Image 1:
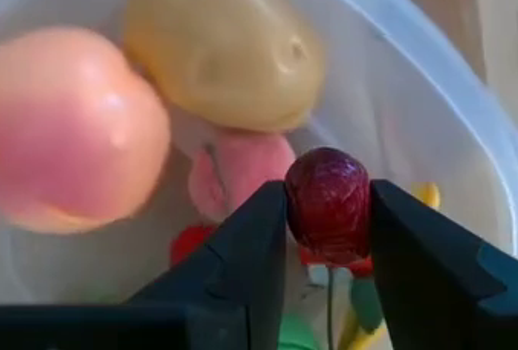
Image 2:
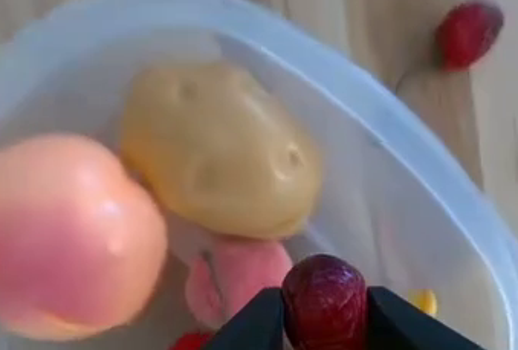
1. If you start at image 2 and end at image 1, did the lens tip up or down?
down
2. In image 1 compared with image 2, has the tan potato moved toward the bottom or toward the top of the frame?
toward the top
